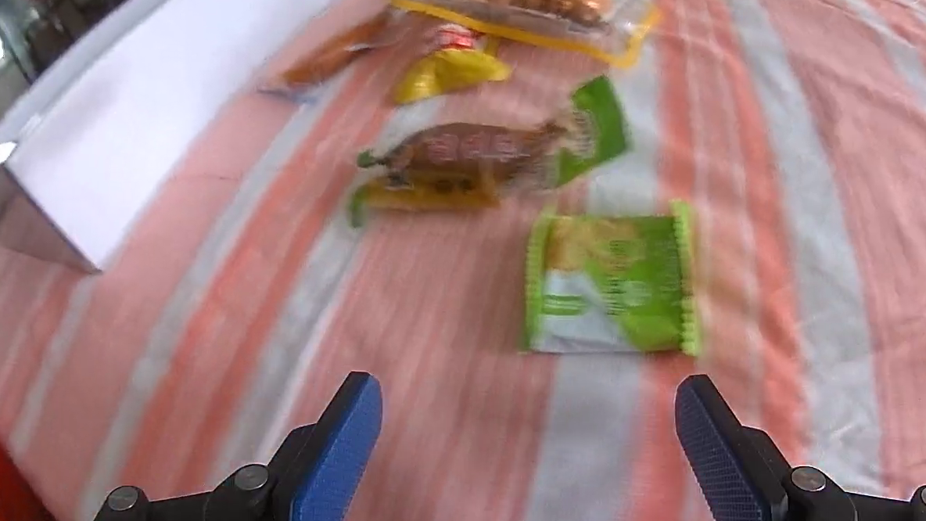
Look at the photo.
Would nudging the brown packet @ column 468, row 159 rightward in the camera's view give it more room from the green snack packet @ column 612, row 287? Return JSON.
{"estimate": "no"}
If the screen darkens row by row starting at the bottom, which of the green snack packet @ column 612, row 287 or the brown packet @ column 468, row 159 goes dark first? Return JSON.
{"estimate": "the green snack packet"}
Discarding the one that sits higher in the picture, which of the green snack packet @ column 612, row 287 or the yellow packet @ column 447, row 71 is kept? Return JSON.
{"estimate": "the green snack packet"}
